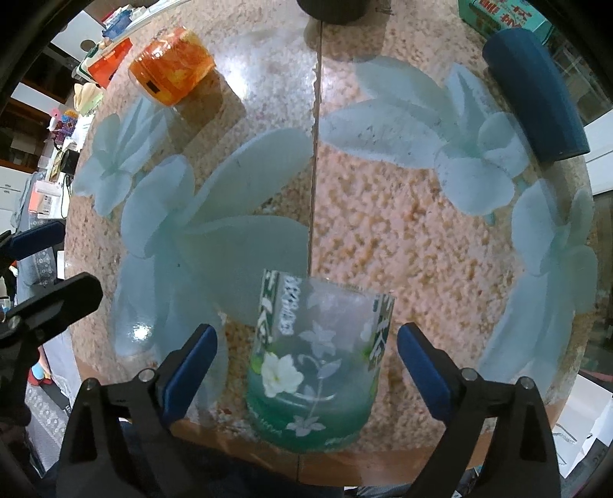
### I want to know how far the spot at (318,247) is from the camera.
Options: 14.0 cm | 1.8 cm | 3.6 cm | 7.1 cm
14.0 cm

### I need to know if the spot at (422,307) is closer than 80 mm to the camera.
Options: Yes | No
No

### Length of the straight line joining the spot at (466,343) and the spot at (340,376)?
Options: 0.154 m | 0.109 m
0.109 m

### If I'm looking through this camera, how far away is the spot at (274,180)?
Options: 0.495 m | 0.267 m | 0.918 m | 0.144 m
0.144 m

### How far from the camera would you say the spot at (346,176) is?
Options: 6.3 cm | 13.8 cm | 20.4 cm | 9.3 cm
13.8 cm

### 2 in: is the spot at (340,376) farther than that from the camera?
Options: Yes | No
Yes

